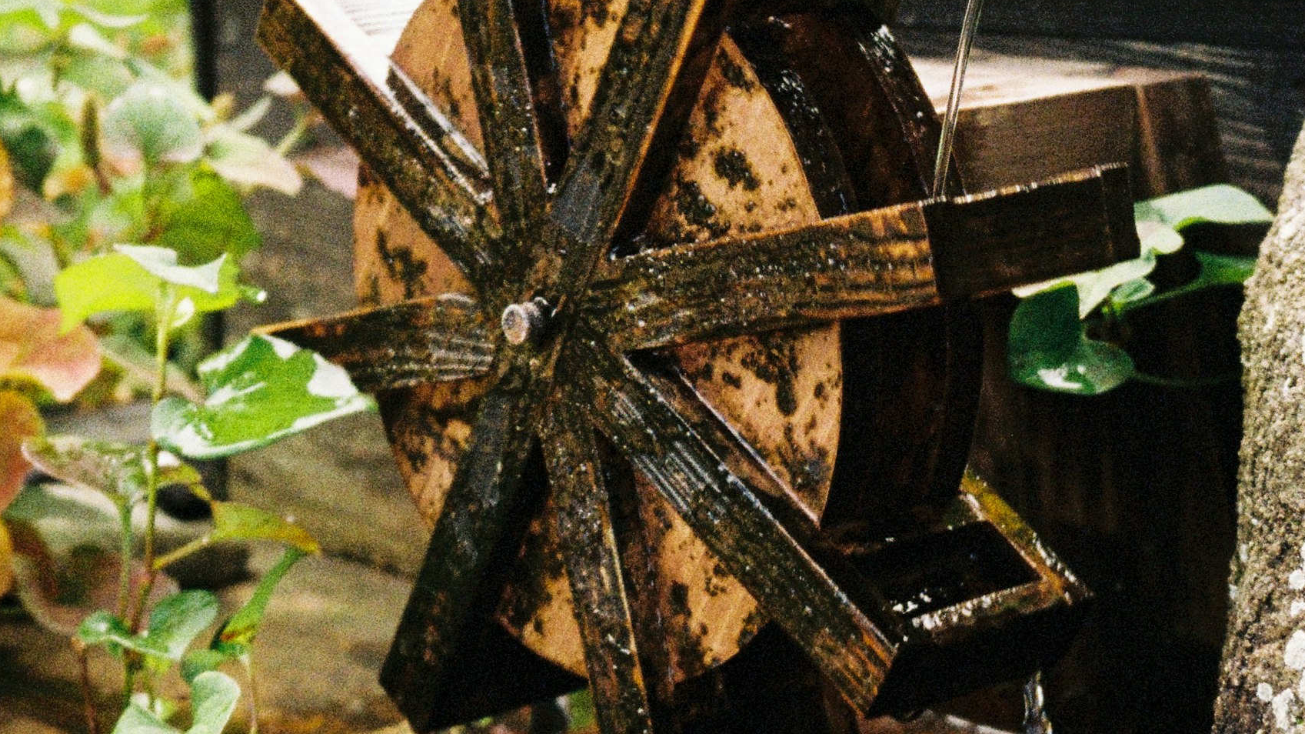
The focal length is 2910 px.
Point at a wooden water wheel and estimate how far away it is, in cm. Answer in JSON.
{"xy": [674, 286], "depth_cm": 77.9}
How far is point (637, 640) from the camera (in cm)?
80.9
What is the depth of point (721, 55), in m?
0.77
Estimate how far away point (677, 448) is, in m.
0.79
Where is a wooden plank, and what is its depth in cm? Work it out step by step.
Position in the image: (869, 262)
Edges: (592, 310), (1125, 215)
Apparent size = √((1125 - 592)² + (310 - 215)²) = 541 px
Physical size ≈ 13.9 cm
Depth = focal length · physical size / apparent size = 2910 · 13.9 / 541 = 74.8 cm
